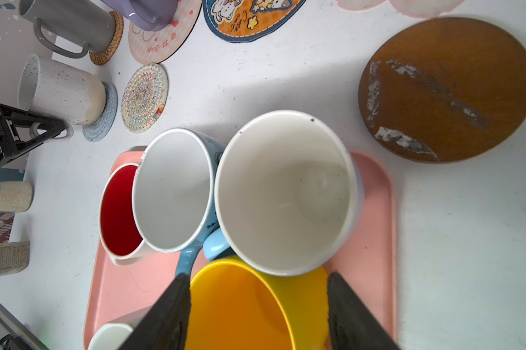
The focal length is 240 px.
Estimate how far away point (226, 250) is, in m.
0.154
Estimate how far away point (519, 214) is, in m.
0.158
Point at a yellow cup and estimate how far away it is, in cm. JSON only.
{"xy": [248, 323], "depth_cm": 19.9}
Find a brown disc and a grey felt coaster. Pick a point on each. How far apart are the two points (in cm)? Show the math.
Brown disc: pixel (447, 88), depth ~ 18.0 cm
Grey felt coaster: pixel (94, 131), depth ~ 43.2 cm
Offset across the image ~ 43.8 cm
Depth offset = 43.2 - 18.0 = 25.2 cm
Straight-line distance = sqrt(offset across the image**2 + depth offset**2) = sqrt(43.8**2 + 25.2**2) = 50.5 cm
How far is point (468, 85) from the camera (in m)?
0.175
